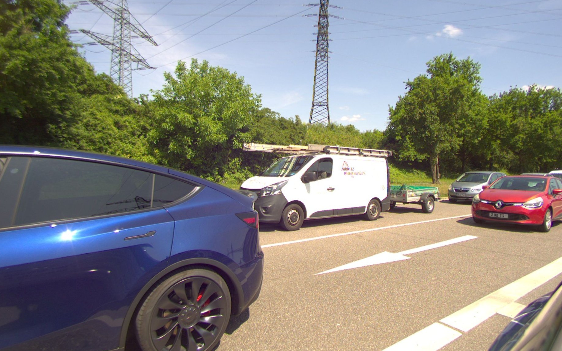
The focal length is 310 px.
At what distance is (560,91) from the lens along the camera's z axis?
30582mm

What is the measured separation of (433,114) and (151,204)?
22.0 metres

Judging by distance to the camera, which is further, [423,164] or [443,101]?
[423,164]

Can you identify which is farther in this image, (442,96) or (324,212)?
(442,96)

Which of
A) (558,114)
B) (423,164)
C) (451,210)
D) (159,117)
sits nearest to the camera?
(451,210)

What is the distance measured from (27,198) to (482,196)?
10028 millimetres

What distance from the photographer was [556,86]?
31.9 metres

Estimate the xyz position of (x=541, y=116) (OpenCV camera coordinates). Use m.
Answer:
(26.44, -5.77, 31.32)

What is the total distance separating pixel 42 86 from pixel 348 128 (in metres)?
33.4

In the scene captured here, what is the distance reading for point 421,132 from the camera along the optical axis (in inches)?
830

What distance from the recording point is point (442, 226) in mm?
8357

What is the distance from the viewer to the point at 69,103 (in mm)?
18855

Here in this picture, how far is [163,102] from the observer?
19.3m

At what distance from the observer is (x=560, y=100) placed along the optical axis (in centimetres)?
3111

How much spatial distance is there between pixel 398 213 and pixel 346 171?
3252 millimetres

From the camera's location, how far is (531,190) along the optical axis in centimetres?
831

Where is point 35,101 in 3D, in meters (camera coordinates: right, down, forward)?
(-11.12, -3.22, 13.58)

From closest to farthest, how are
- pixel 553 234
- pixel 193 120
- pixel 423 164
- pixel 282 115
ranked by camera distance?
1. pixel 553 234
2. pixel 193 120
3. pixel 282 115
4. pixel 423 164

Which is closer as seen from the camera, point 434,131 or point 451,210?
point 451,210

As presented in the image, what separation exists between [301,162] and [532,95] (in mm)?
34493

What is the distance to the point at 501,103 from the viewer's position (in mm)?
33938

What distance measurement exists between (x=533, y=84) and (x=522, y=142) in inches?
325

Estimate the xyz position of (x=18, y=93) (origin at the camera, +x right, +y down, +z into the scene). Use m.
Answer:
(-12.04, -3.63, 13.74)
